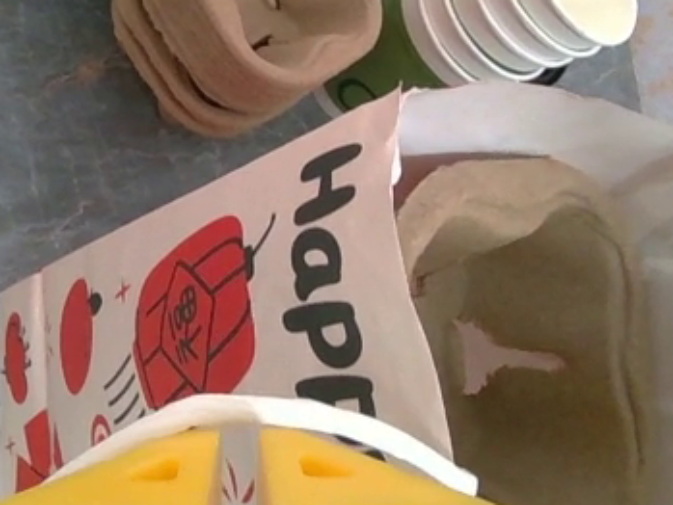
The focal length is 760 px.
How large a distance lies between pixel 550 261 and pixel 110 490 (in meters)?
0.164

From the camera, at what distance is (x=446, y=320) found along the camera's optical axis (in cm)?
23.3

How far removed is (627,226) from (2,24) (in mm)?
296

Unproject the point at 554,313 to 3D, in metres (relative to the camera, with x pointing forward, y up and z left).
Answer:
(0.219, -0.016, -0.059)

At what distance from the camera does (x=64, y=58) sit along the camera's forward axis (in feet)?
1.205

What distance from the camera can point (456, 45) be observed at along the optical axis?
1.269 ft

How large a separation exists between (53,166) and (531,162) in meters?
0.248

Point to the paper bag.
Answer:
(182, 318)

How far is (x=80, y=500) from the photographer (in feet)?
0.235

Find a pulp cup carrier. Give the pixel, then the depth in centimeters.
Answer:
[529,318], 22.3 centimeters

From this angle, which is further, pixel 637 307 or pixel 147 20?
pixel 147 20

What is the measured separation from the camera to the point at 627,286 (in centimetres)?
21.3

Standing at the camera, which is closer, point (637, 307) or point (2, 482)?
point (637, 307)

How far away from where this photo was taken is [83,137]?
0.368 m

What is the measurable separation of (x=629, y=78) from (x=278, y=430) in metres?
0.746

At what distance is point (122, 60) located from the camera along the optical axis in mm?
390

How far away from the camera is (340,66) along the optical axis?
1.122 feet

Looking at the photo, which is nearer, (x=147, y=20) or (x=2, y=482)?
(x=2, y=482)

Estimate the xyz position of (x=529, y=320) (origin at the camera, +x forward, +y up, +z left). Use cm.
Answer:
(22.3, -1.9, -5.3)
